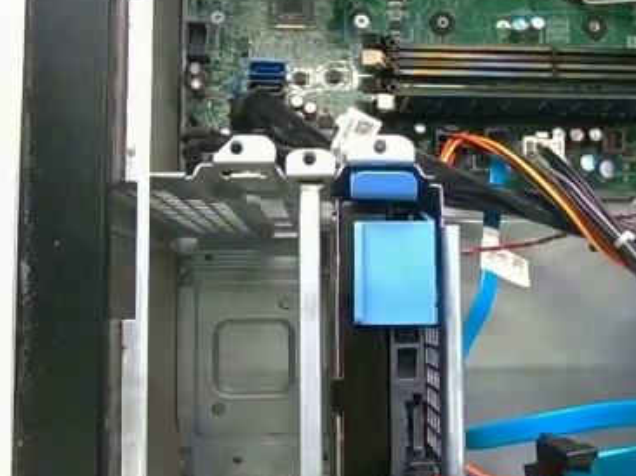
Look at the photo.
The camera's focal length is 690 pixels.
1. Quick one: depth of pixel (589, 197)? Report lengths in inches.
Approximately 10 inches.
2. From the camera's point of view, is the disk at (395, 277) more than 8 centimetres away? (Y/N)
Y.
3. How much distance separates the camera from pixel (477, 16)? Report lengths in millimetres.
Approximately 325 millimetres.
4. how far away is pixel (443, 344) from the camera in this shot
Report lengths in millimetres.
Approximately 180 millimetres.
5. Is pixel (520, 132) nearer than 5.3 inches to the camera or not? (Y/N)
N.
